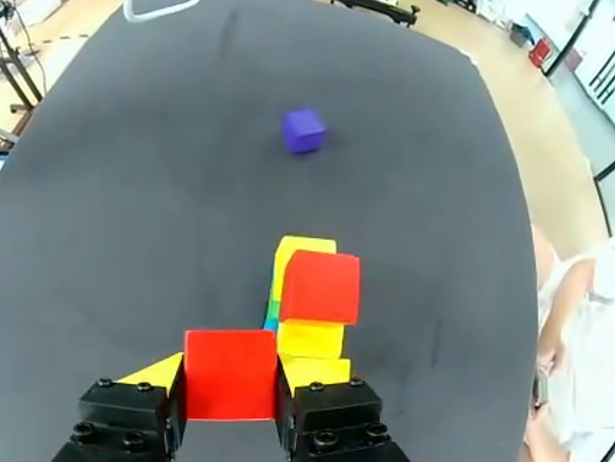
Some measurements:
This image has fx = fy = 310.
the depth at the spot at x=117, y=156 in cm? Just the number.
25.2

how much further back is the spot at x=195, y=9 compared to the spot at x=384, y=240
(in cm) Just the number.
9.7

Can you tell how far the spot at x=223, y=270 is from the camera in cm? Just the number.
23.5

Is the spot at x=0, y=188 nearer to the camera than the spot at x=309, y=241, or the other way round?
spot at x=309, y=241

